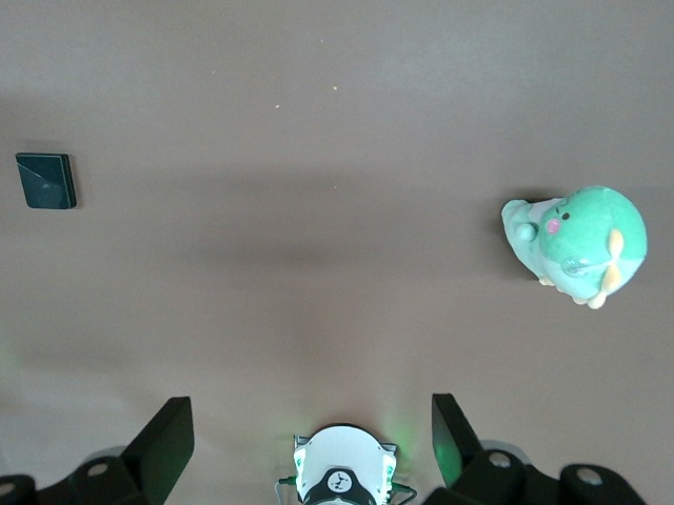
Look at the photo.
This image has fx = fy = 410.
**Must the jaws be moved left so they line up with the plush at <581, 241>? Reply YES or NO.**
NO

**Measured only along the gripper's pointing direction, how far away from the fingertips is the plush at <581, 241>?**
Approx. 26.1cm

